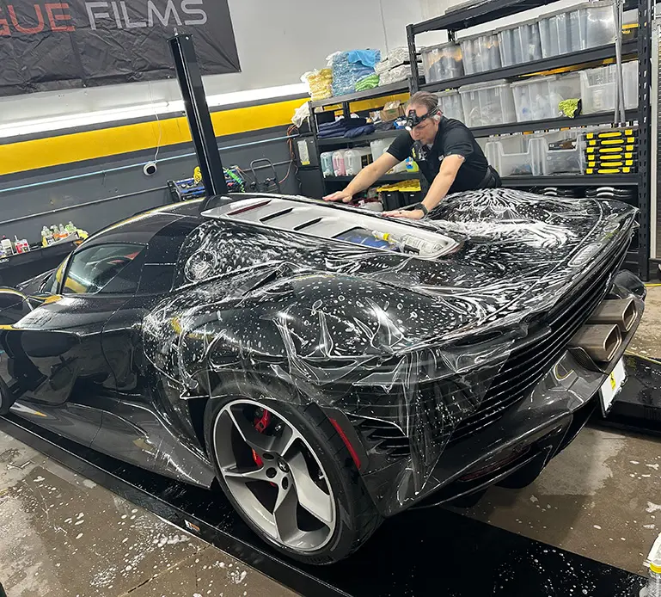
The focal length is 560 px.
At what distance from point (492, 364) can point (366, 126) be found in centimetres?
528

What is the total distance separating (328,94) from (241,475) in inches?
218

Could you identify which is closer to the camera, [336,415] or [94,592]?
[336,415]

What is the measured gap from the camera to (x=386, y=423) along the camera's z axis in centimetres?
135

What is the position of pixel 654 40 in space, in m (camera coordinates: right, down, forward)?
(1.99, -1.58, 3.42)

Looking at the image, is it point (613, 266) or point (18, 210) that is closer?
point (613, 266)

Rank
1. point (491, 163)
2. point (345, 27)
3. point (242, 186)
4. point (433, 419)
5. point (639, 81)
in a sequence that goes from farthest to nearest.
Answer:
point (345, 27), point (242, 186), point (491, 163), point (639, 81), point (433, 419)

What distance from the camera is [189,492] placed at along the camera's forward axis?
2.27 metres

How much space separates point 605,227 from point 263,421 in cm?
138

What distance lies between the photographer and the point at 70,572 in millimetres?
2020

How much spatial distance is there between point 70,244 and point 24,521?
3.78 metres

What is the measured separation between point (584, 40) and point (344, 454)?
364cm

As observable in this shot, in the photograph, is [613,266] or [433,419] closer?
[433,419]

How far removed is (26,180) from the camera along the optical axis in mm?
5734

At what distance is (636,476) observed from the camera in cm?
200

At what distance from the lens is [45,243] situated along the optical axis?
18.6 ft

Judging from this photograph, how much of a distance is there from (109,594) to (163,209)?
4.99ft

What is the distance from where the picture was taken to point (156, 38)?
641 cm

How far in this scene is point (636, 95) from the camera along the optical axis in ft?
12.1

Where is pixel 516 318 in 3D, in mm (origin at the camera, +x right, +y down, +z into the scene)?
(458, 50, 1371)

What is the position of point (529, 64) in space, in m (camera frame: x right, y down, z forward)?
(1.48, -1.74, 4.12)

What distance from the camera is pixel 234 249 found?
2.03m

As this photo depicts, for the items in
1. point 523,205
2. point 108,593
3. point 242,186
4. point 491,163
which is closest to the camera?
point 108,593
